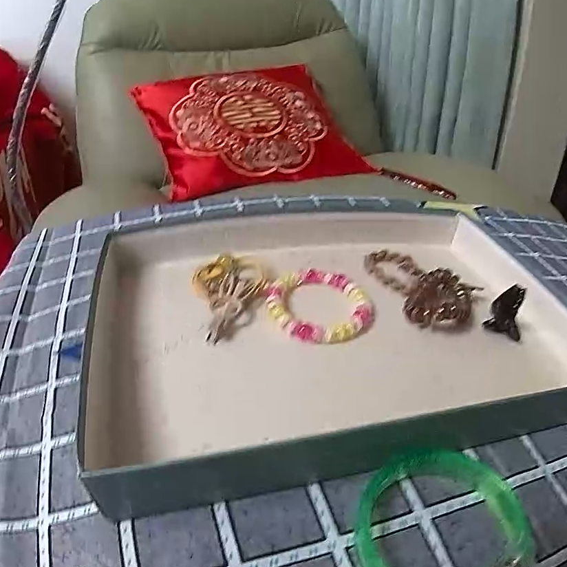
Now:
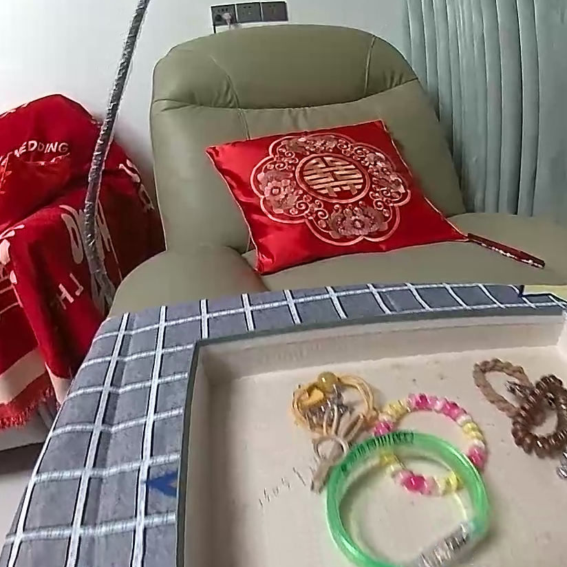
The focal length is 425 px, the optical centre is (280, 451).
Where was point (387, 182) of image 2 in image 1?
[304, 118]
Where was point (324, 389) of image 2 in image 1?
[223, 266]
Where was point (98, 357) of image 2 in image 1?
[17, 265]
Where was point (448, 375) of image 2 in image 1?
[340, 260]
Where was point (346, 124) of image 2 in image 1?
[269, 66]
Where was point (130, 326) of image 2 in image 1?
[48, 238]
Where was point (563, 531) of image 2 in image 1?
[451, 377]
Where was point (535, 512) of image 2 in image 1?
[422, 361]
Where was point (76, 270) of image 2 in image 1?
out of view
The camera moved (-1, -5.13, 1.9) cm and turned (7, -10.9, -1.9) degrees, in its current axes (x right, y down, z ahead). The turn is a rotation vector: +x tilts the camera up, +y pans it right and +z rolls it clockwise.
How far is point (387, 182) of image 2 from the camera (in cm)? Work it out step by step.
Match in image 1: (304, 118)
Lens distortion: too large to triangulate
Depth by eye: about 70.0 cm
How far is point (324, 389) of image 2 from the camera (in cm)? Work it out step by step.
Match in image 1: (223, 266)
Lens distortion: too large to triangulate
Depth by eye: about 25.6 cm
